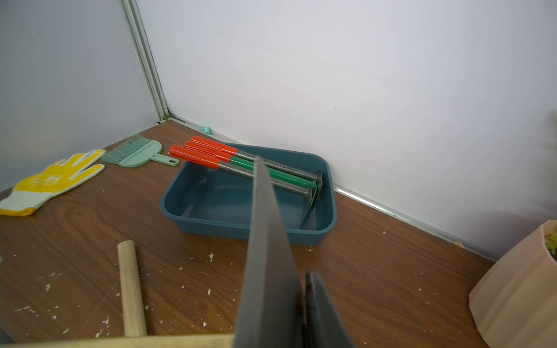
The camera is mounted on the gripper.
Question: How far back from the lens is the spot at pixel (x=295, y=108)? [m] Digits only.
Answer: 0.511

Question: Next: the spot at pixel (x=321, y=101) or the spot at pixel (x=360, y=267), which is closer to the camera?
Answer: spot at pixel (x=360, y=267)

Question: Is the gap between the camera and the spot at pixel (x=466, y=99) smaller than 0.1 metres? Yes or no?
Answer: No

Question: Report the depth difference of the spot at pixel (x=166, y=117) with respect to the spot at pixel (x=392, y=168). [m] Digits only.
Answer: 0.292

Question: Please report the distance between the lens and the spot at pixel (x=437, y=174). [m] Digits only.
Answer: 0.430

Question: How far off is the spot at pixel (x=360, y=267) from the spot at pixel (x=321, y=101)? [m] Digits only.
Answer: 0.356

